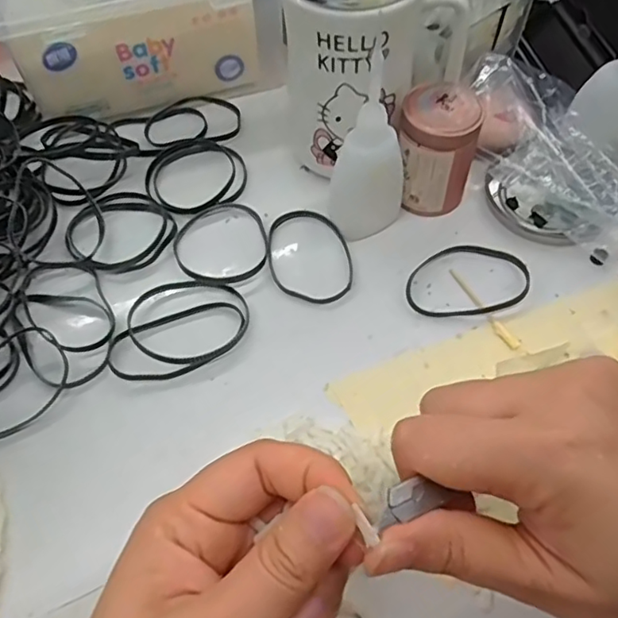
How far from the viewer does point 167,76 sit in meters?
0.40

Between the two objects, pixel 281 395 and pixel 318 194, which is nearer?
pixel 281 395

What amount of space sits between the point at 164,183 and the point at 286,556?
27.5 cm

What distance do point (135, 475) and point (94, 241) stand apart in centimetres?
14.8

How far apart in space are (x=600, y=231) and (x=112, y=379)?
28.3cm

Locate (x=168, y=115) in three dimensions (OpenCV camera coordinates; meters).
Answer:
(-0.099, -0.137, 0.412)

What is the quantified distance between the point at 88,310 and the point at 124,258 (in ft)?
0.13

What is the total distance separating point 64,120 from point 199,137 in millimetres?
94

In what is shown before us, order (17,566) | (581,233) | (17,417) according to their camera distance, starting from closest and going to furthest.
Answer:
(17,566) → (17,417) → (581,233)

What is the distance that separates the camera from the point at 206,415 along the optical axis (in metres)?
0.29

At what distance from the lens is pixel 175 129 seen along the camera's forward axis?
40.2cm

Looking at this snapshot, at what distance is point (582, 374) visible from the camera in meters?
0.18

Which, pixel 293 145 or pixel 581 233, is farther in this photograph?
pixel 293 145

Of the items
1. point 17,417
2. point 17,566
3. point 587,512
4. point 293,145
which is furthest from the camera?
point 293,145

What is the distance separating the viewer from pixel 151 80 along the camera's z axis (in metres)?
0.40

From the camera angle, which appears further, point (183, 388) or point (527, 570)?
point (183, 388)

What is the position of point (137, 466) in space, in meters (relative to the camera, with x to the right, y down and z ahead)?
(-0.083, 0.076, 0.281)

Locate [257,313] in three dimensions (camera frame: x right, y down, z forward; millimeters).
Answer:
(-28, 2, 321)

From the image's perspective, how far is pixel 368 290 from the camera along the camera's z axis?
331mm

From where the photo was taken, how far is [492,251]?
34.3 cm

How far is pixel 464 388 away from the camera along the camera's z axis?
0.20 metres

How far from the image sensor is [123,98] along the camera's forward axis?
1.320ft

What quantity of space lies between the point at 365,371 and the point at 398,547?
14.6 centimetres
